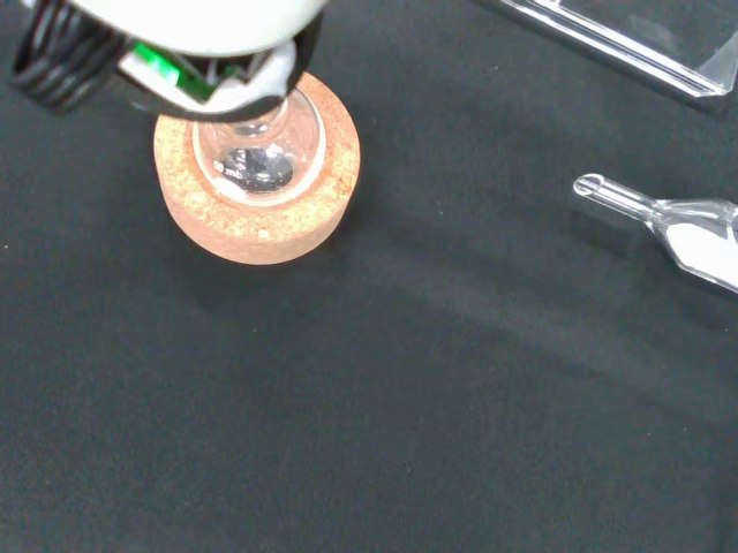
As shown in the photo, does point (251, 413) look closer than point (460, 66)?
Yes

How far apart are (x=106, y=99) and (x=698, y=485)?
0.980 feet

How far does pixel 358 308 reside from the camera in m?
0.294

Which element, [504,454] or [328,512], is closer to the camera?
[328,512]

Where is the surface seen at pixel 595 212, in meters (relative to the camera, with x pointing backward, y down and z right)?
(-0.333, -0.031, 0.105)

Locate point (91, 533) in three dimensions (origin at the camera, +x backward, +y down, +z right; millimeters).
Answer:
(-249, 90, -98)

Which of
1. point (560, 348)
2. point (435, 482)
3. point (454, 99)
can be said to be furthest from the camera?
point (454, 99)

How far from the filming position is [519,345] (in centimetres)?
30.5

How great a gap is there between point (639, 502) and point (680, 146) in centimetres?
17.5

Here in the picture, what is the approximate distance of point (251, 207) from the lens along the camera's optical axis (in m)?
0.266

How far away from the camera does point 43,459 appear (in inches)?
9.95

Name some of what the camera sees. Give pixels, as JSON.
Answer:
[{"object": "cork ring", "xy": [256, 233]}, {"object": "small clear scoop", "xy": [675, 225]}]

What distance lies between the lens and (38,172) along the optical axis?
0.927ft

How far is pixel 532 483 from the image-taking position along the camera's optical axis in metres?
0.288

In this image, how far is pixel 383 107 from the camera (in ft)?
1.068

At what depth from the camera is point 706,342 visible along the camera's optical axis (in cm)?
32.5

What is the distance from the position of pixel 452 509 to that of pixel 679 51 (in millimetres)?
264

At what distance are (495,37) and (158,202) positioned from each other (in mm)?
183
